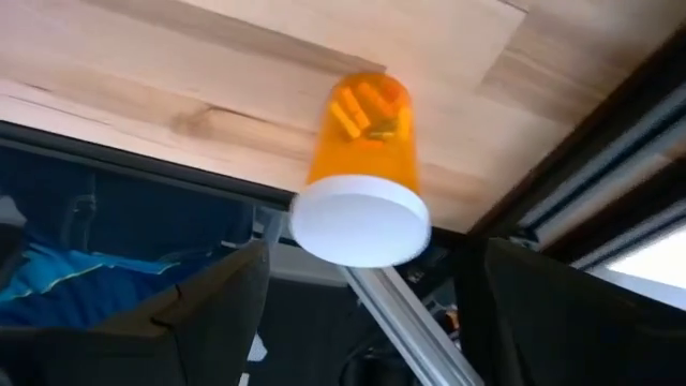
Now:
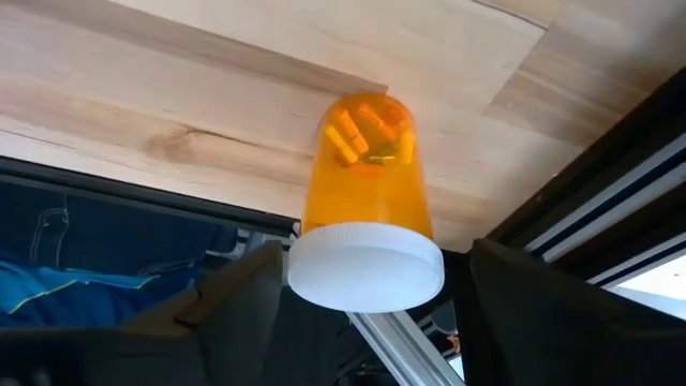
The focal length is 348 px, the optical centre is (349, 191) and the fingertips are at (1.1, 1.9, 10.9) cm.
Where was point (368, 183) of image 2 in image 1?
[369, 158]
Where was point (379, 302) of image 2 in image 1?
[371, 258]
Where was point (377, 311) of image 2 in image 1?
[368, 266]
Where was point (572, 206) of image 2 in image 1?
[562, 183]
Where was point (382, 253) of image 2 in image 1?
[373, 202]
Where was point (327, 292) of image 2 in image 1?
[328, 244]
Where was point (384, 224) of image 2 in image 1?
[375, 179]
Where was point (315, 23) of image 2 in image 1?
[320, 7]
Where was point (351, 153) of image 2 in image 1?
[353, 128]
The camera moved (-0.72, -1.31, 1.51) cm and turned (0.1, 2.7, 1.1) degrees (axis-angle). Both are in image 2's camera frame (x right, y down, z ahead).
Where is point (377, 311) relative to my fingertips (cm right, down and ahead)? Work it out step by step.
Same point in image 1: (368, 266)
Lens distortion: small
Without the rotation = (368, 266) rotated by (-0.1, -2.7, -1.1) degrees = (353, 266)
Parallax in y = 266 - 311 = -45 px
Pixels from centre = 266 - 191 = 75 px
Depth = (focal length * move down - pixels from centre * move ahead) / parallax = (348 * (-1.31) - 75 * 1.51) / (-45) = (-455.88 - 113.25) / (-45) = -569.13 / (-45) = 12.6 cm
Right of the camera = (x - centre x) * depth / focal length = (377 - 349) * 12.6 / 348 = 1.0 cm
Down from the camera = (y - centre y) * depth / focal length = (311 - 191) * 12.6 / 348 = 4.3 cm
Offset = (right, down, depth) - fingertips = (1.0, 4.3, 12.6) - (1.1, 1.9, 10.9) = (-0.1, 2.4, 1.7) cm
If I closed now, would that point be between the fingertips? no
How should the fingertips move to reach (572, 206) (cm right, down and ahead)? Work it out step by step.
Same point in image 1: (562, 183)
Lens distortion: small
Without the rotation = (562, 183) rotated by (-0.1, -2.7, -1.1) degrees = (540, 180)
Parallax in x = 540 - 572 = -32 px
Pixels from centre = 540 - 349 = 191 px
Depth = (focal length * move right - pixels from centre * move ahead) / parallax = (348 * (-0.72) - 191 * 1.51) / (-32) = (-250.56 - 288.41) / (-32) = -538.97 / (-32) = 16.8 cm
Right of the camera = (x - centre x) * depth / focal length = (572 - 349) * 16.8 / 348 = 10.8 cm
Down from the camera = (y - centre y) * depth / focal length = (206 - 191) * 16.8 / 348 = 0.7 cm
Offset = (right, down, depth) - fingertips = (10.8, 0.7, 16.8) - (1.1, 1.9, 10.9) = (9.7, -1.2, 5.9) cm
If I closed now, would that point be between the fingertips? no
